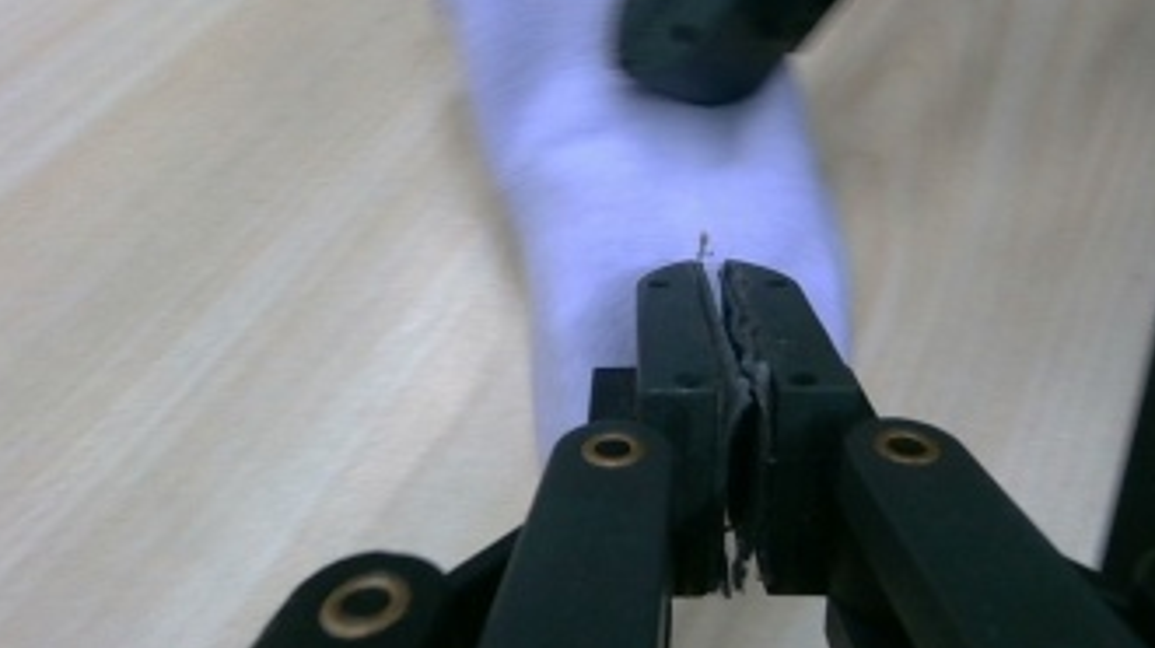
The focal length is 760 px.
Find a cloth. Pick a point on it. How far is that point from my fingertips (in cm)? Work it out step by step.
Where the fingertips would meet: pixel (716, 324), depth ≈ 11.4 cm
Cloth: pixel (649, 180), depth ≈ 11.5 cm
Ahead = object depth − fingertip depth = 11.5 − 11.4 = 0.1 cm
Right of the fingertips ≈ -1.0 cm
Down from the fingertips ≈ -2.1 cm
Distance = √(ahead² + right² + down²) = √(0.1² + (-1.0)² + (-2.1)²) = 2.3 cm
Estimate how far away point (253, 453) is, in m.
0.12
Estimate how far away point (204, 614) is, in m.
0.10
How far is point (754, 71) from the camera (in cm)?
11.4
